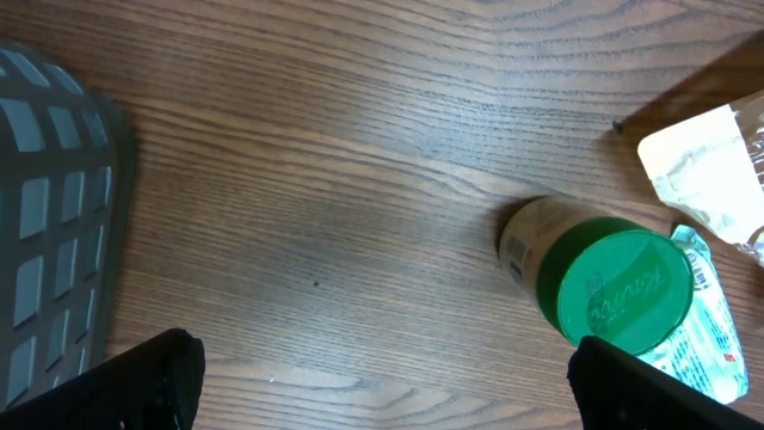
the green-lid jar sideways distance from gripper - Right by 10.1 centimetres
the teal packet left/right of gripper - Right
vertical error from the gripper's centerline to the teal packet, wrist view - Down by 11.8 centimetres
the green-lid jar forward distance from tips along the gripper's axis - 7.7 centimetres
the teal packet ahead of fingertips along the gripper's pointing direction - 11.4 centimetres
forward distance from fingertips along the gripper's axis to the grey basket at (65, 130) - 8.7 centimetres
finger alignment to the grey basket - Left by 13.1 centimetres / up by 3.4 centimetres
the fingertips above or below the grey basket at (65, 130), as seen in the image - Below
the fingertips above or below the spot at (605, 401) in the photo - Above
